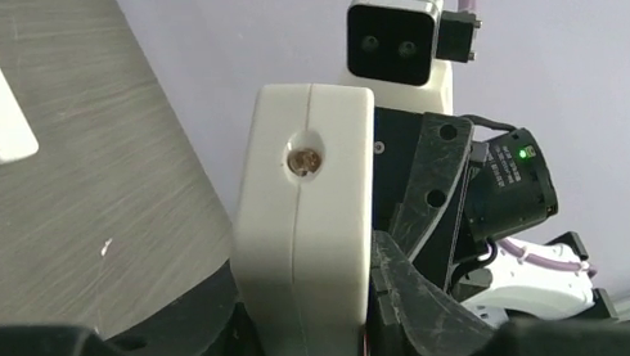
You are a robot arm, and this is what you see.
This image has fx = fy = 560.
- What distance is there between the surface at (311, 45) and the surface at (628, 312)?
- roughly 61.7cm
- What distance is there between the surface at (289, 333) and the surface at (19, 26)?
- roughly 58.9cm
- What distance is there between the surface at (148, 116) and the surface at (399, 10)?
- roughly 55.2cm
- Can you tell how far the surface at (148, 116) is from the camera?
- roughly 73.8cm
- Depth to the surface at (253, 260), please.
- roughly 7.9cm
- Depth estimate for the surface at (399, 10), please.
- roughly 25.0cm
